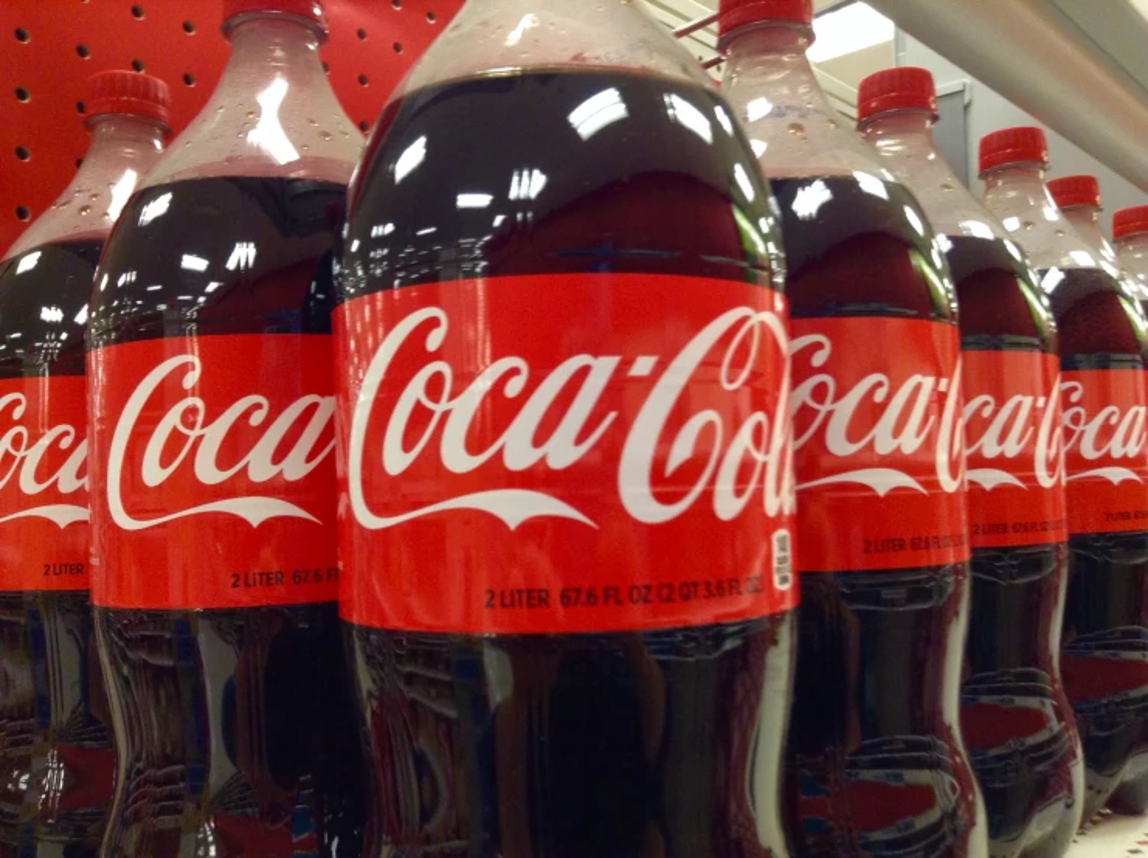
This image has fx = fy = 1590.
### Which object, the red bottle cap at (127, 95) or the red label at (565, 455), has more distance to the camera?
The farther one is the red bottle cap.

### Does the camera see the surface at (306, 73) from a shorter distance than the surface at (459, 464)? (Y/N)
N

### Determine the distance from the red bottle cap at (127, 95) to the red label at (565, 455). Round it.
They're about 26cm apart.

